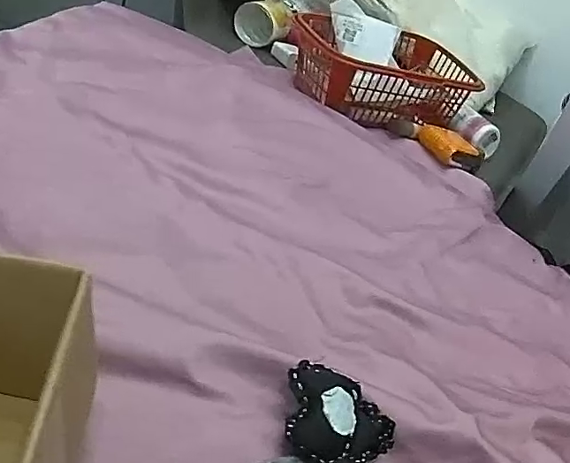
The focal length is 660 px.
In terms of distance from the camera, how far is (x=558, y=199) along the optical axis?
1.029 m

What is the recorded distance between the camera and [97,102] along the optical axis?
0.534 meters

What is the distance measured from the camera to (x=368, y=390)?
364mm

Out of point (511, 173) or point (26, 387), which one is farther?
point (511, 173)

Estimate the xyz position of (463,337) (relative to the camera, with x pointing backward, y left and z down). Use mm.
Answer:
(-453, -129, 69)

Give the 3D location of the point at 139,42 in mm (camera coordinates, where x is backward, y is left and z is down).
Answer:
(-644, 139, -196)

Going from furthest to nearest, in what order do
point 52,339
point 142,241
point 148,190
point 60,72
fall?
point 60,72, point 148,190, point 142,241, point 52,339

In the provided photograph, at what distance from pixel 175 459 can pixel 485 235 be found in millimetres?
366

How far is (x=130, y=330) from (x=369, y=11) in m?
0.596

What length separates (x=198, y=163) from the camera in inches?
20.08

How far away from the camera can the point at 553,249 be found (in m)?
1.059

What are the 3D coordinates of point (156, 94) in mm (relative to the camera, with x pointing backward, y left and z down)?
(-572, 109, -124)

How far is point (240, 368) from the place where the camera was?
1.159 feet

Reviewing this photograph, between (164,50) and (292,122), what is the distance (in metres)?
0.156

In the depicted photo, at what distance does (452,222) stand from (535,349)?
0.136 m

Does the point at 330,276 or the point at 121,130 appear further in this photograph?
the point at 121,130

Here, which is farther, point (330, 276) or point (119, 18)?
point (119, 18)

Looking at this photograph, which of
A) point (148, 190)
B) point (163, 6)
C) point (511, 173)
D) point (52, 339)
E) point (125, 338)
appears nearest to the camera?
point (52, 339)

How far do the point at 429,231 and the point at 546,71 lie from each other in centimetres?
58.9

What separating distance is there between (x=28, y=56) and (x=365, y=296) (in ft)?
1.221

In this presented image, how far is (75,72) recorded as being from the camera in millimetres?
562

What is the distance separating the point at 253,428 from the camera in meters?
0.333

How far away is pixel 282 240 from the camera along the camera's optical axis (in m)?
0.469
